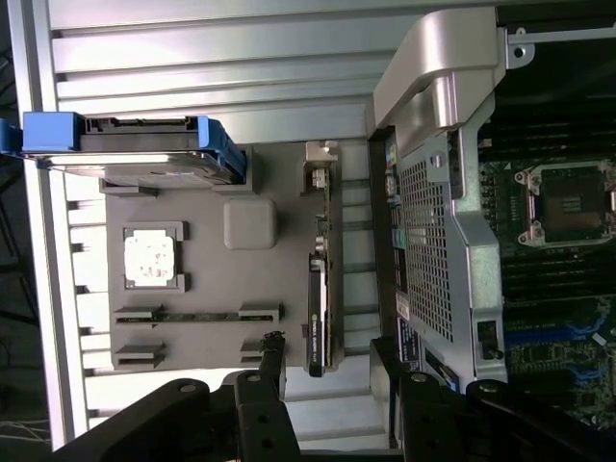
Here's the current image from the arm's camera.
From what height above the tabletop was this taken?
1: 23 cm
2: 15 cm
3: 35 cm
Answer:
3
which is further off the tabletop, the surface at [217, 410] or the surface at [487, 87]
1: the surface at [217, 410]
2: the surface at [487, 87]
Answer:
1
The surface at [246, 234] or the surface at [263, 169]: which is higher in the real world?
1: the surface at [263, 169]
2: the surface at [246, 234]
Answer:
2
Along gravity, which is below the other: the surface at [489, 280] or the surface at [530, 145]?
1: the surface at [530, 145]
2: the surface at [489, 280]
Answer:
1
